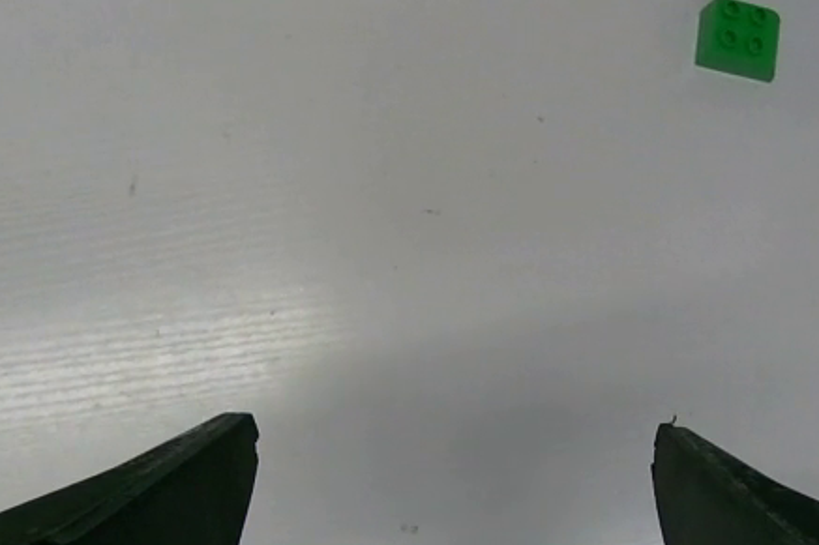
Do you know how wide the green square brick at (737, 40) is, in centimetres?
4.4

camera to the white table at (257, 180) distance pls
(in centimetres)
35.6

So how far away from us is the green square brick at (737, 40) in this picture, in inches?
15.5

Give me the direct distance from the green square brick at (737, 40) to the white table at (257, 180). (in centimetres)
26.3

